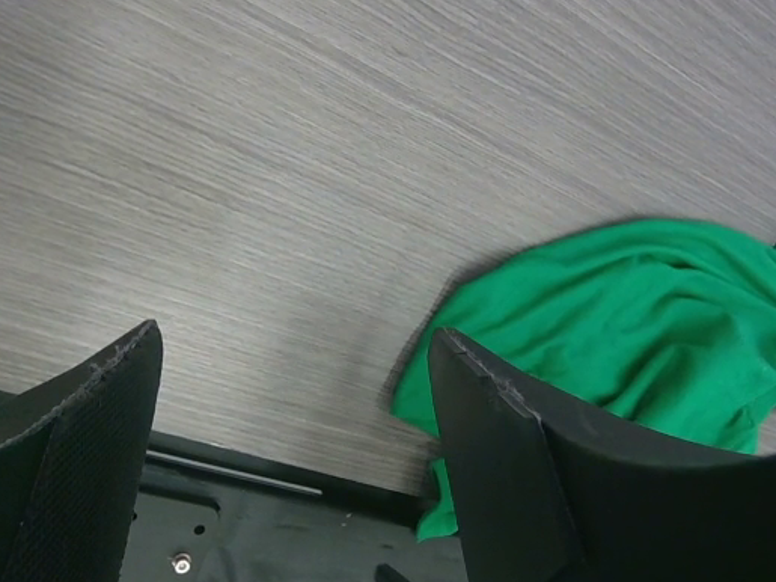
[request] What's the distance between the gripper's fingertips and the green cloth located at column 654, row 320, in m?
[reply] My estimate: 0.34 m.
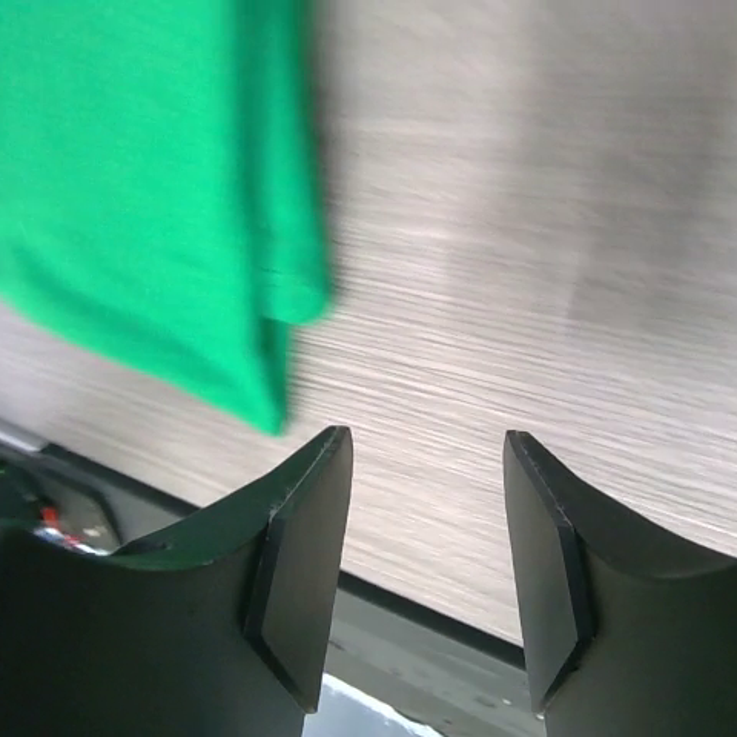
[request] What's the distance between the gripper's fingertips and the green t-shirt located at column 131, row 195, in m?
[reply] My estimate: 0.14 m.
